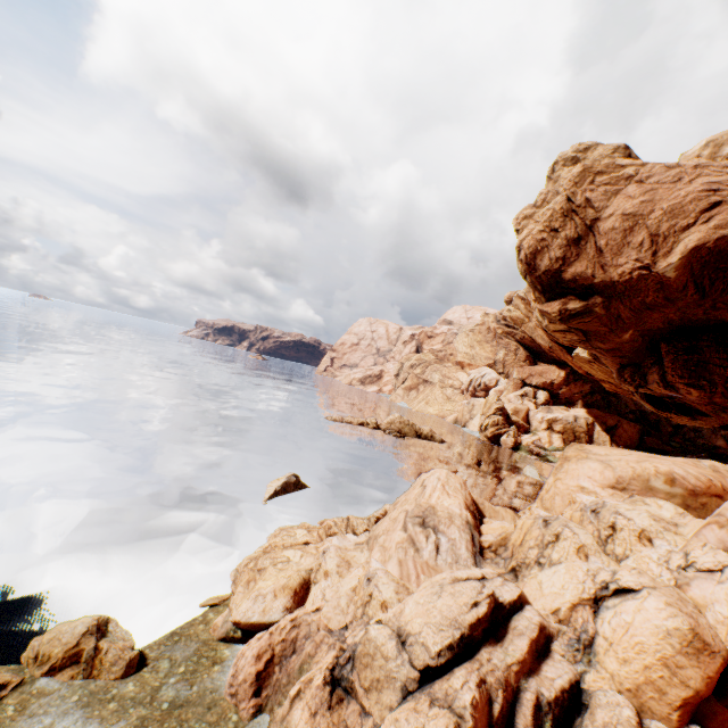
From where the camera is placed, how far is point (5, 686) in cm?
792

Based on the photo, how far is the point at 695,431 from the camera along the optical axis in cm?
6869

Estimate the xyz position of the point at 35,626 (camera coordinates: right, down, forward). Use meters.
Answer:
(-8.83, 7.06, 9.80)

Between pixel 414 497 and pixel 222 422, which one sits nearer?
pixel 414 497

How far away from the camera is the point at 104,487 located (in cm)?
1794

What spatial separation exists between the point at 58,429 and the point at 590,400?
78764 millimetres

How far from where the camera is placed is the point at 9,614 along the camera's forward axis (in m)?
9.95

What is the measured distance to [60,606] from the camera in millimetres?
10586

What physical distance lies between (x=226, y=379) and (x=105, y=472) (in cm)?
4893

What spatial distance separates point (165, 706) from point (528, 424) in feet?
221

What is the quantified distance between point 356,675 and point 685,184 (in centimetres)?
3976

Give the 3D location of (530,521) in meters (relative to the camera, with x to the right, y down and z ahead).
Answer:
(4.34, 4.10, 9.48)

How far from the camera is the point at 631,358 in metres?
38.6

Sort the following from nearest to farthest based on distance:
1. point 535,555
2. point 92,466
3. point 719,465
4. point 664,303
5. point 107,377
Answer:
point 535,555, point 719,465, point 92,466, point 664,303, point 107,377

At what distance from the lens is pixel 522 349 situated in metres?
79.7

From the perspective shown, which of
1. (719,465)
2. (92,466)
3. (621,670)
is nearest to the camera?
(621,670)

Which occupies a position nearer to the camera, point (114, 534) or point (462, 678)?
point (462, 678)

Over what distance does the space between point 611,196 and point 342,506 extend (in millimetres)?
34767

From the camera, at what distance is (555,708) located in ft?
18.9

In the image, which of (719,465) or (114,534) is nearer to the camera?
(719,465)

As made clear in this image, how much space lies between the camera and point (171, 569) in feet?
43.4

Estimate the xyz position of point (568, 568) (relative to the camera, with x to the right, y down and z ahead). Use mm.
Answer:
(4457, 4457, 7945)

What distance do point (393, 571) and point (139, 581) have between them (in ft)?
30.5
